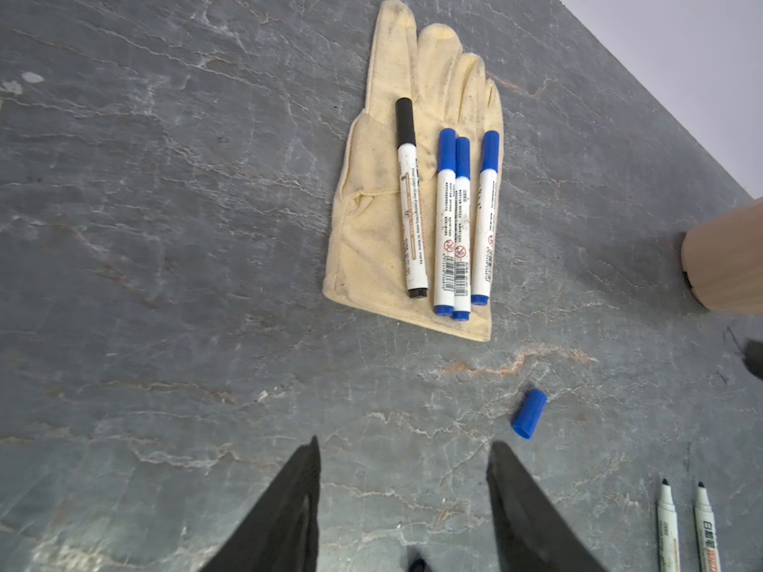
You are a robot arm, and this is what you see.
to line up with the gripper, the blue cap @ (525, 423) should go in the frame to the left.
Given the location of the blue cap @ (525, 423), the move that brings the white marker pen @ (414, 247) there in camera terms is 8 cm to the right, 12 cm down and 2 cm forward.
